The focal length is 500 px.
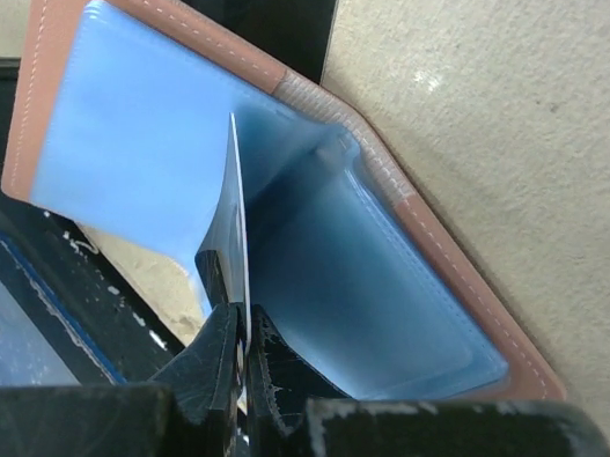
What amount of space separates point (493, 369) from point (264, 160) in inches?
3.09

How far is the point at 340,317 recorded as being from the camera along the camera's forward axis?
5.68 inches

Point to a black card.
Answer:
(236, 225)

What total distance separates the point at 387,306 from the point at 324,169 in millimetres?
39

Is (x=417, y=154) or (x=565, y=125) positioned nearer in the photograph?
(x=565, y=125)

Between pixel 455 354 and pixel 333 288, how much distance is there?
35 mm

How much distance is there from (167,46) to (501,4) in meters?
0.076

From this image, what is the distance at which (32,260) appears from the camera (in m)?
0.284

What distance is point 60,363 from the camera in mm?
318

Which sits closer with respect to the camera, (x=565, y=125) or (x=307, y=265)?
(x=565, y=125)

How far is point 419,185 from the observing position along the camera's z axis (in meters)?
0.125

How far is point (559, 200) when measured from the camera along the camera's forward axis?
10.8 cm

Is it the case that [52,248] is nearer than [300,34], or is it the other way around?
[300,34]

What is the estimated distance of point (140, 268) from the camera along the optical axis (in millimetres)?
221

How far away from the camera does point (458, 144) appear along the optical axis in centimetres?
11.5

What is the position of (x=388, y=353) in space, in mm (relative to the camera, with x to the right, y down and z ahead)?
(22, 34, 140)

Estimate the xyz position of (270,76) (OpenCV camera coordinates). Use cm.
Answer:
(-0.9, -3.8, 12.7)

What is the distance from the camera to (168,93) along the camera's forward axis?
0.133 m
